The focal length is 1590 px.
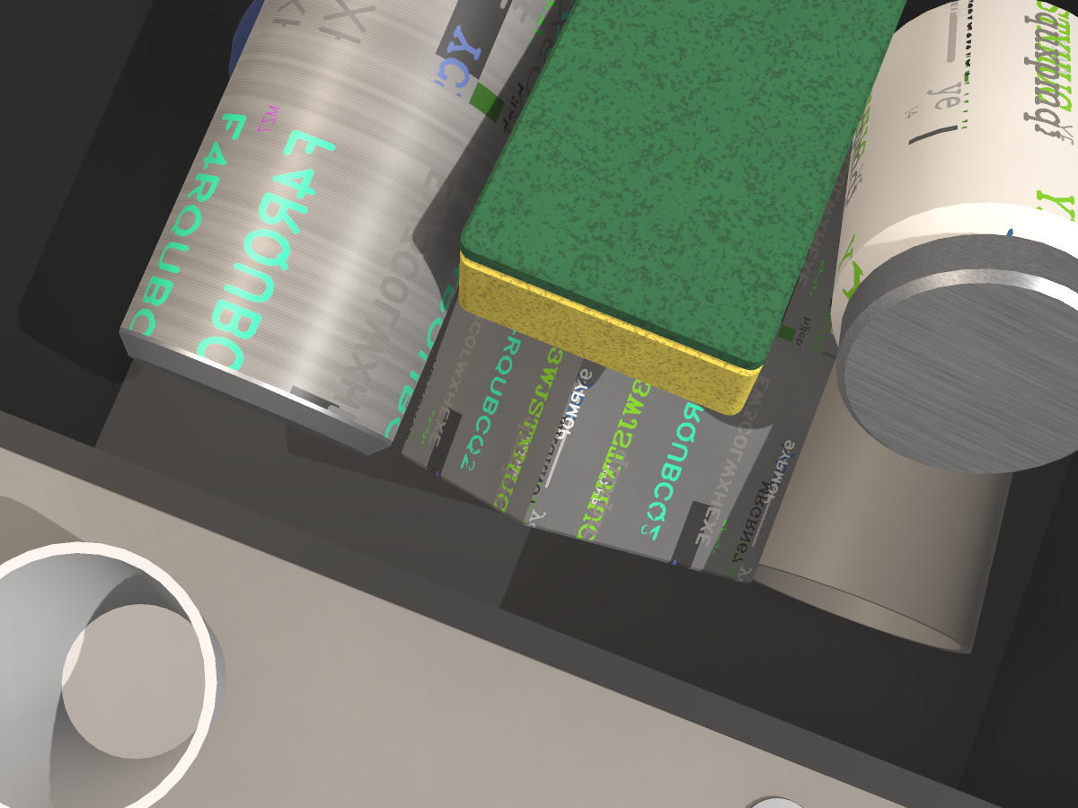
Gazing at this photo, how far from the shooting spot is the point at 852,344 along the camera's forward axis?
1.110ft

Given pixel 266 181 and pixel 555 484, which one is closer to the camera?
pixel 266 181

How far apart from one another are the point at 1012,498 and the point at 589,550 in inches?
5.29

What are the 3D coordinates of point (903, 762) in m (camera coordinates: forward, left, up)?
(0.489, -0.112, -0.110)

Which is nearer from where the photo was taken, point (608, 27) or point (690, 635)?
point (608, 27)

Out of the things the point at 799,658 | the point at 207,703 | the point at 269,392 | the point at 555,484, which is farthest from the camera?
the point at 799,658

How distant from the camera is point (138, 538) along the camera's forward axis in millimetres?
501

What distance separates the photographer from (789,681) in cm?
49.2

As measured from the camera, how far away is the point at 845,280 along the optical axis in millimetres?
350

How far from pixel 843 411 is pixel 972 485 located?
0.131 feet

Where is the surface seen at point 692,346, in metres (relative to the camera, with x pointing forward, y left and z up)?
(0.324, -0.031, 0.012)

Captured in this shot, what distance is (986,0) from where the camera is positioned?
38.3 cm

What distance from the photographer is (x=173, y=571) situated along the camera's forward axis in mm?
499

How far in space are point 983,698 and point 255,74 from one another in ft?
0.969

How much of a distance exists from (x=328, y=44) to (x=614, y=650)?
228 millimetres

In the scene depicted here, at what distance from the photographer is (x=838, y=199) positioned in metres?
0.421

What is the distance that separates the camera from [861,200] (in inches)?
14.12
